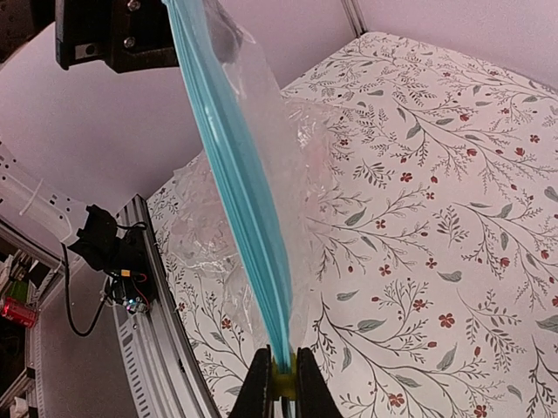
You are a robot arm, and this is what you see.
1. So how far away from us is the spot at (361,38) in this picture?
Roughly 64.6 cm.
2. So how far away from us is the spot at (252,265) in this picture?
Roughly 8.1 cm.
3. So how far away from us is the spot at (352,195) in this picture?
Roughly 40.1 cm.
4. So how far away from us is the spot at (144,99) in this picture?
Roughly 56.4 cm.
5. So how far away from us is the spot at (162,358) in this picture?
Roughly 38.0 cm.
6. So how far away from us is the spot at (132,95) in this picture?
Roughly 54.6 cm.
